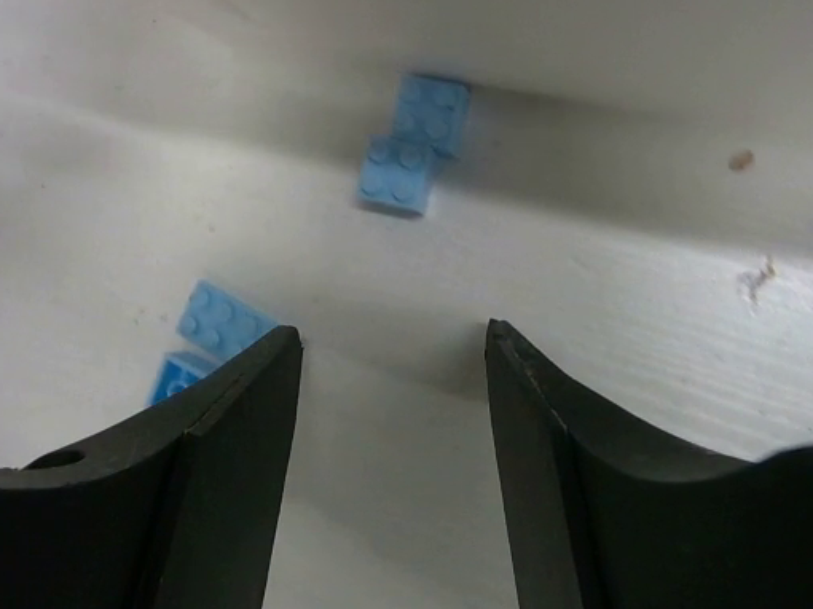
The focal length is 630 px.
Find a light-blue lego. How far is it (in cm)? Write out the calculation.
Position in the image: (217, 322)
Edges: (208, 352), (239, 299)
Span in pixels = sqrt((239 - 208)**2 + (352 - 299)**2) = 61 px
Real span ~ 1.6 cm
Distance = focal length * real span / span in pixels = 630 * 1.6 / 61 = 16.5 cm
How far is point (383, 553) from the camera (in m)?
0.155
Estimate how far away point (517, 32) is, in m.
0.110
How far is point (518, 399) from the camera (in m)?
0.102
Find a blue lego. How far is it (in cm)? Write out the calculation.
Position in the image: (396, 180)
Edges: (362, 166), (430, 182)
Span in pixels = sqrt((430 - 362)**2 + (182 - 166)**2) = 70 px
Real span ~ 1.7 cm
Distance = focal length * real span / span in pixels = 630 * 1.7 / 70 = 15.3 cm
